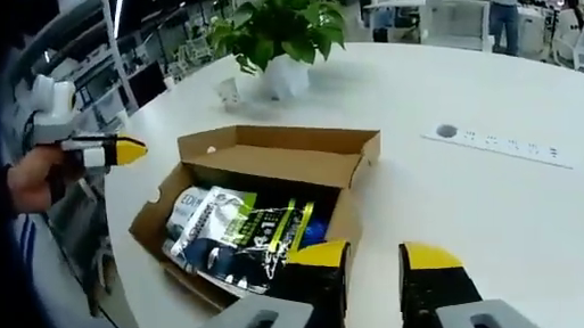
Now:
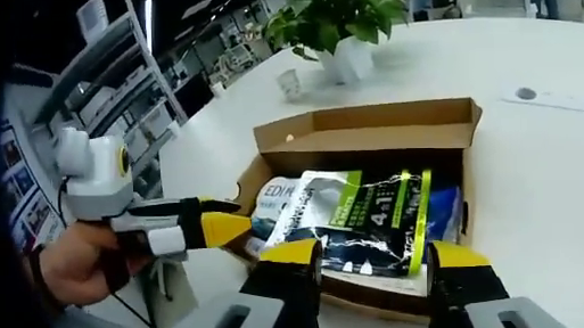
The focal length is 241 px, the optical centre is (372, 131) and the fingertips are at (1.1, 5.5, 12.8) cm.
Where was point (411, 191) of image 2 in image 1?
[292, 221]
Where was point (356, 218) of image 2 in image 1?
[243, 237]
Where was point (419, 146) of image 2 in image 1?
[306, 180]
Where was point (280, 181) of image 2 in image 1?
[194, 192]
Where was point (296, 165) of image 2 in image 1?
[209, 179]
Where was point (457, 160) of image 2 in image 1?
[334, 198]
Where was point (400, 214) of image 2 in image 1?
[278, 239]
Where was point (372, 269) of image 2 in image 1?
[247, 284]
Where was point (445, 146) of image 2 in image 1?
[328, 183]
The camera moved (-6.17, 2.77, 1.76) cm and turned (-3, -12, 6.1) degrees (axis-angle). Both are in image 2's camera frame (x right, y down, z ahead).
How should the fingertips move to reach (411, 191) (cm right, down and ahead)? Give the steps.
In image 1: (292, 221)
Lens distortion: too large to triangulate
Depth ≈ 22.8 cm
Right of the camera ≈ 3.8 cm
Down from the camera ≈ 5.9 cm
Offset = (right, down, depth) − fingertips = (3.8, 5.9, 22.8) − (1.1, 5.5, 12.8) = (2.7, 0.4, 10.0) cm
Between the fingers? no
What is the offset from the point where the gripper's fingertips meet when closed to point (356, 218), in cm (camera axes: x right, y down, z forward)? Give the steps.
In image 1: (243, 237)
Lens distortion: too large to triangulate
Depth ≈ 22.0 cm
Right of the camera ≈ -1.5 cm
Down from the camera ≈ 8.3 cm
Offset = (right, down, depth) − fingertips = (-1.5, 8.3, 22.0) − (1.1, 5.5, 12.8) = (-2.6, 2.8, 9.2) cm
Between the fingers? no
